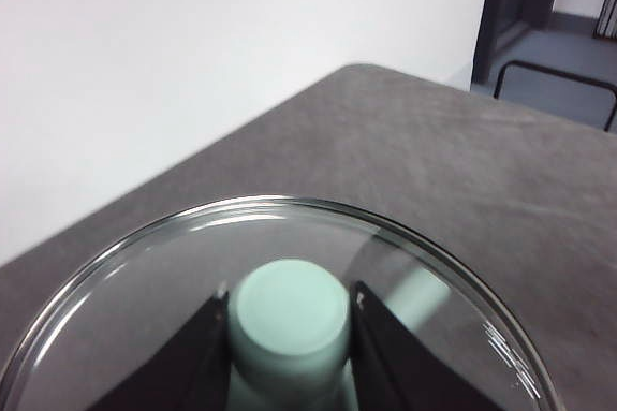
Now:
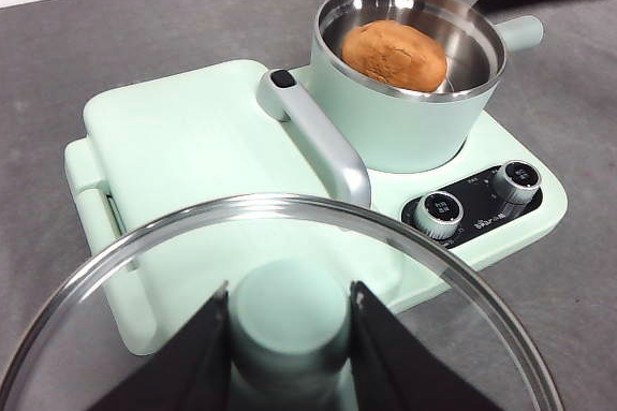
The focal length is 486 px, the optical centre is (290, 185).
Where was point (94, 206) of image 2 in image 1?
out of view
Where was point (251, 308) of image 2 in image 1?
moved
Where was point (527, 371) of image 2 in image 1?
moved
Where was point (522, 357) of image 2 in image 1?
moved
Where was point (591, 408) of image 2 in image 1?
out of view
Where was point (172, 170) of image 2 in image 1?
out of view
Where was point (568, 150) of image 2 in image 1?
hidden
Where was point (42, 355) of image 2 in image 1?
moved
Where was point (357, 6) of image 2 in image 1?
hidden
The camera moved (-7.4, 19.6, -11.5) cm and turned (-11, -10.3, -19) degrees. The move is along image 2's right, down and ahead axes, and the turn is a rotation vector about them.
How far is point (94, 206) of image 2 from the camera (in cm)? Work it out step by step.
Same point in image 1: out of view, so can't triangulate
Depth by eye ≈ 34.9 cm
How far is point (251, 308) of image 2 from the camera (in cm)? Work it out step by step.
Same point in image 1: it moved, so can't triangulate
Depth by eye ≈ 11.0 cm
